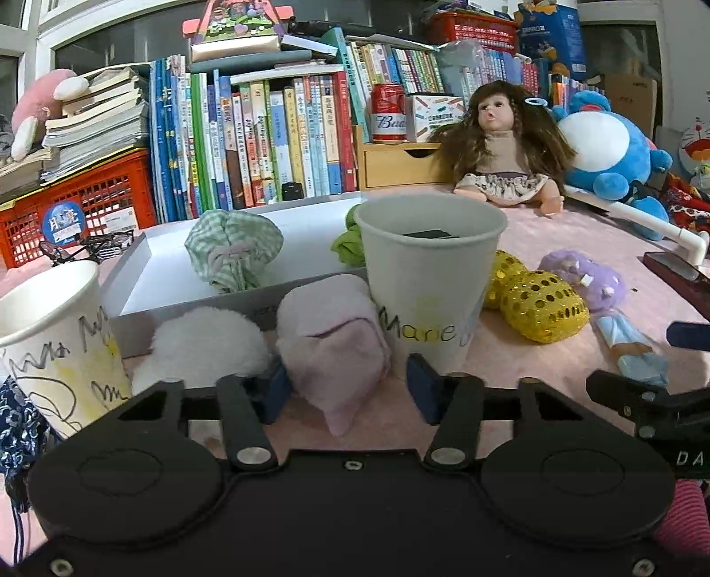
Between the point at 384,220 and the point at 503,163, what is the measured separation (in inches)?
16.02

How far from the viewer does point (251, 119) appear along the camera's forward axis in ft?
1.674

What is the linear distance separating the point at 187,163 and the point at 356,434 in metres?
0.505

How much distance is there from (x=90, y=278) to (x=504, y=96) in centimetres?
58.6

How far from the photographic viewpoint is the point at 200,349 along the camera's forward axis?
14.6 cm

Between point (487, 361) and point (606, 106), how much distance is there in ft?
1.960

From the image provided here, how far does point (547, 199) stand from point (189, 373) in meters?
0.487

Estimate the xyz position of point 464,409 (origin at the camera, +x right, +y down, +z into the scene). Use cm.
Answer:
(2.9, 3.3, 7.7)

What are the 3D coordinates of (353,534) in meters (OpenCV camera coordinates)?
(0.000, 0.040, 0.040)

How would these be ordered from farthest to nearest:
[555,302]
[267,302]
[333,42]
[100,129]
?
[333,42], [100,129], [267,302], [555,302]

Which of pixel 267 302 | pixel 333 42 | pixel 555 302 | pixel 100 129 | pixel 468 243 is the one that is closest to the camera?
pixel 468 243

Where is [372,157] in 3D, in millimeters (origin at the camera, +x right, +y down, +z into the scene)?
(34, -222, 575)

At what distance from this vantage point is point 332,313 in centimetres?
14.3

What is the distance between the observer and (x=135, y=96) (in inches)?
14.68

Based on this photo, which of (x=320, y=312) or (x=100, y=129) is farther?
(x=100, y=129)

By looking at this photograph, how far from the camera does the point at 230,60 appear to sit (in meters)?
0.444

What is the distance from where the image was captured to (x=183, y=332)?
0.513ft

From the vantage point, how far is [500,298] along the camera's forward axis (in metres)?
0.205

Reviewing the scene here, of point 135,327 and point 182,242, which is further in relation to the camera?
point 182,242

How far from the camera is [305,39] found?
0.471 meters

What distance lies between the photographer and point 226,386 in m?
0.091

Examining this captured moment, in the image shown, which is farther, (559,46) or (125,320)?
(559,46)

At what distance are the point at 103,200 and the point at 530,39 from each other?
102.3cm
